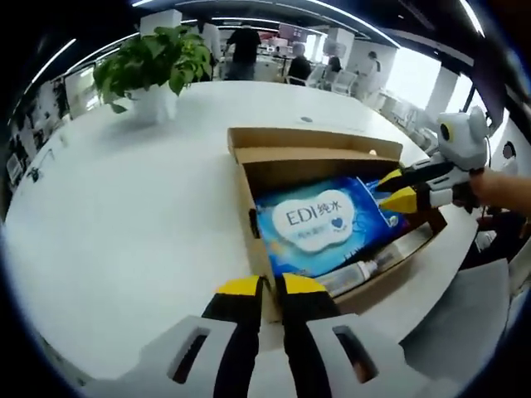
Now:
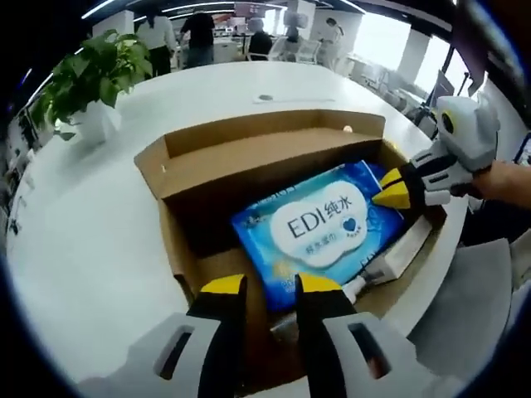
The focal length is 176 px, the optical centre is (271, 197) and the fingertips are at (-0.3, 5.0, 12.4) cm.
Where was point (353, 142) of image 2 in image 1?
[373, 159]
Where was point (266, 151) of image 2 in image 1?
[301, 154]
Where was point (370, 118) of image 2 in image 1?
[391, 145]
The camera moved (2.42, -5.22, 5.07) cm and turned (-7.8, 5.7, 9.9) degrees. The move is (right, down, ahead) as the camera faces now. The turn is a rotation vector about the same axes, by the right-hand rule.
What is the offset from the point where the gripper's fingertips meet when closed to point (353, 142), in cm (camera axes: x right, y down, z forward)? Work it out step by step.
In image 1: (373, 159)
Lens distortion: too large to triangulate
Depth by eye: about 19.4 cm
Right of the camera: about 10.2 cm
Down from the camera: about -6.9 cm
From the fingertips = (right, down, depth) - fingertips = (10.2, -6.9, 19.4) - (-0.3, 5.0, 12.4) = (10.5, -11.9, 7.0) cm
Would the fingertips close on that exact spot? no
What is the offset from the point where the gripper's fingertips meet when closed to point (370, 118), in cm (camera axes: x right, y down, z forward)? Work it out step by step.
In image 1: (391, 145)
Lens distortion: too large to triangulate
Depth by eye: about 23.4 cm
Right of the camera: about 16.2 cm
Down from the camera: about -12.9 cm
From the fingertips = (right, down, depth) - fingertips = (16.2, -12.9, 23.4) - (-0.3, 5.0, 12.4) = (16.5, -17.9, 11.0) cm
Would the fingertips close on that exact spot? no
